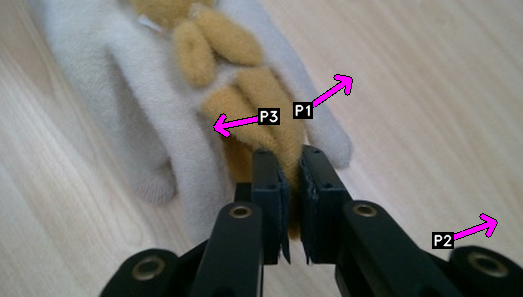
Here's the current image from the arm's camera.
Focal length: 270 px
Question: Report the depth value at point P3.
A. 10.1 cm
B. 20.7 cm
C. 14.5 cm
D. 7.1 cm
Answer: A. 10.1 cm

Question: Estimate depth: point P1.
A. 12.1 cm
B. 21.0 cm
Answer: B. 21.0 cm

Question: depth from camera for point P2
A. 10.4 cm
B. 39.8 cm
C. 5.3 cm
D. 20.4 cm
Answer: D. 20.4 cm

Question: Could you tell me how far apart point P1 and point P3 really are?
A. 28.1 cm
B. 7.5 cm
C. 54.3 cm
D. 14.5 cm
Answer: D. 14.5 cm

